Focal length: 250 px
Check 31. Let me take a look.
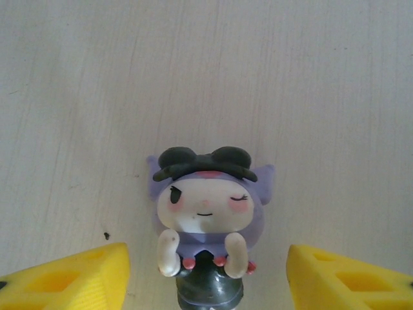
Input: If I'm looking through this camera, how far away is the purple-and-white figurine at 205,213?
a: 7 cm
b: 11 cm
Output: a
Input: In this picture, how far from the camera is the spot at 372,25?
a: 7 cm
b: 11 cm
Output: b
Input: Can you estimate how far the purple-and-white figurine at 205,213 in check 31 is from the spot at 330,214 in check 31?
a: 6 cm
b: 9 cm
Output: a
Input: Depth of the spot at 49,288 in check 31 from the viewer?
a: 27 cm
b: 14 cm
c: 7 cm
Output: c
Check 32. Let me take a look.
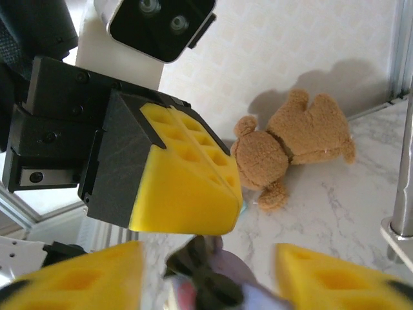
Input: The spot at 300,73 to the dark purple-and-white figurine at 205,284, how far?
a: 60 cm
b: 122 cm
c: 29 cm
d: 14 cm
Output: a
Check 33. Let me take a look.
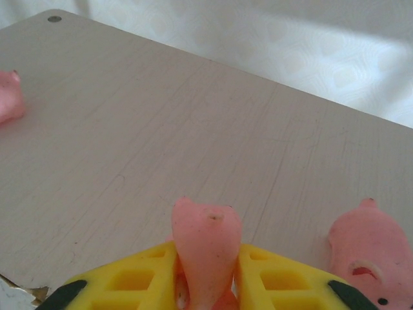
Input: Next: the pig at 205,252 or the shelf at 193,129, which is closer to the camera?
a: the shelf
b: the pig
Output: b
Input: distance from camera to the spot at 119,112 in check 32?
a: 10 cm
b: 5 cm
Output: a
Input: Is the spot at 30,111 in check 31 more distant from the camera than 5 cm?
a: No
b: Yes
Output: b
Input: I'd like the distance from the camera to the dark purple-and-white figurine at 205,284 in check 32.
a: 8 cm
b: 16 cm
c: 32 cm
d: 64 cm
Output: a
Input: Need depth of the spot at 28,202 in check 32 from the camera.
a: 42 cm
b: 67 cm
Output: b
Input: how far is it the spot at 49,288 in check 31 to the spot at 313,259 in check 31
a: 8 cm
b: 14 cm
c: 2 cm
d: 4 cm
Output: a
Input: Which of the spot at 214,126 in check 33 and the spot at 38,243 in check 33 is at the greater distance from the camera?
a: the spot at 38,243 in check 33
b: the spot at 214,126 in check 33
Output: b
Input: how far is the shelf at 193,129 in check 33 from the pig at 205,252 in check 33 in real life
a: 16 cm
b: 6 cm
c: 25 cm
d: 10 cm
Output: d
